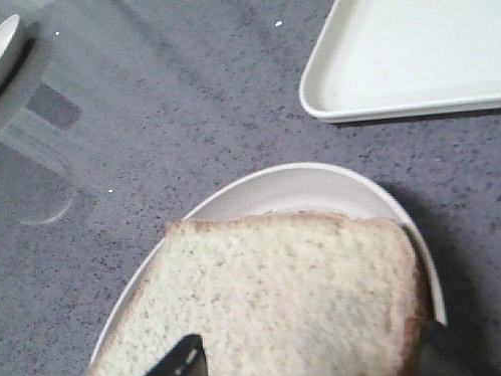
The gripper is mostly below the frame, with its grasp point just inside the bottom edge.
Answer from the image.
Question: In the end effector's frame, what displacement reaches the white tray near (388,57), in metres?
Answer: right 0.041, up 0.063 and forward 0.192

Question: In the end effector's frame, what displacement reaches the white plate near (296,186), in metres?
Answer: left 0.009, up 0.006 and forward 0.135

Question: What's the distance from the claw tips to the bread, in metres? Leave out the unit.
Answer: 0.059

